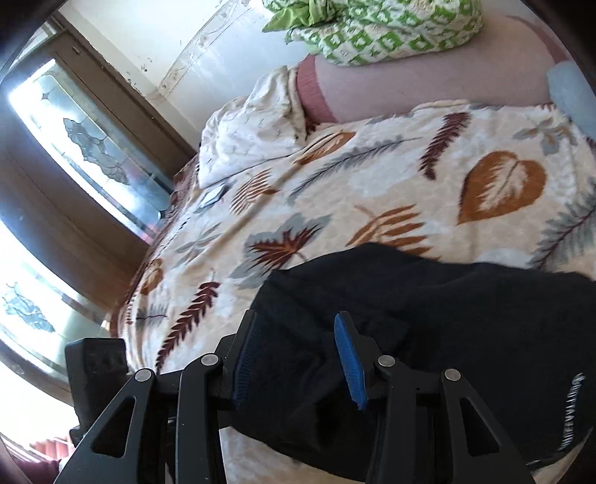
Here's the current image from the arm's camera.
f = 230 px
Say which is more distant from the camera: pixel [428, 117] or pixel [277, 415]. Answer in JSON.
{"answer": "pixel [428, 117]"}
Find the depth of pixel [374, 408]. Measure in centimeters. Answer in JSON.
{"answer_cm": 6.2}
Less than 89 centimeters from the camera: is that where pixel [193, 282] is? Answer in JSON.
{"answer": true}
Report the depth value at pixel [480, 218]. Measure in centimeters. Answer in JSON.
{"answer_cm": 18.1}
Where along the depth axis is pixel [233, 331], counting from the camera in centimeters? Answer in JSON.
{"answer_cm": 27.6}
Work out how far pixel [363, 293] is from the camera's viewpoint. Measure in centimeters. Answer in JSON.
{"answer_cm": 19.2}
